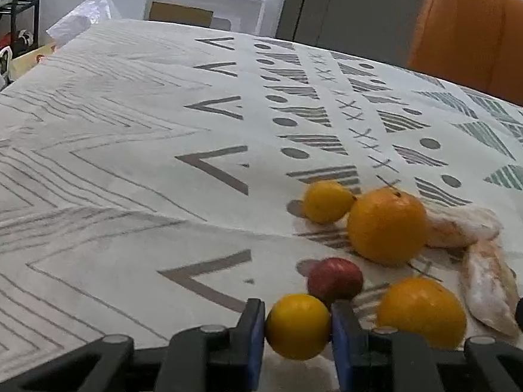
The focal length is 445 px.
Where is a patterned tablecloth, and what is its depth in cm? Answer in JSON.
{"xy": [79, 188], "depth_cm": 21.4}
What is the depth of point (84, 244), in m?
0.186
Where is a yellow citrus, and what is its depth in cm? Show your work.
Pixel: (298, 326)
Edges: (298, 293), (298, 360)
Span in the image = 360 - 293 = 67 px
Real span ~ 2.2 cm
Distance = focal length * real span / span in the image = 445 * 2.2 / 67 = 14.6 cm
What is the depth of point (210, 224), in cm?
22.0
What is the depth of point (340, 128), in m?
0.345
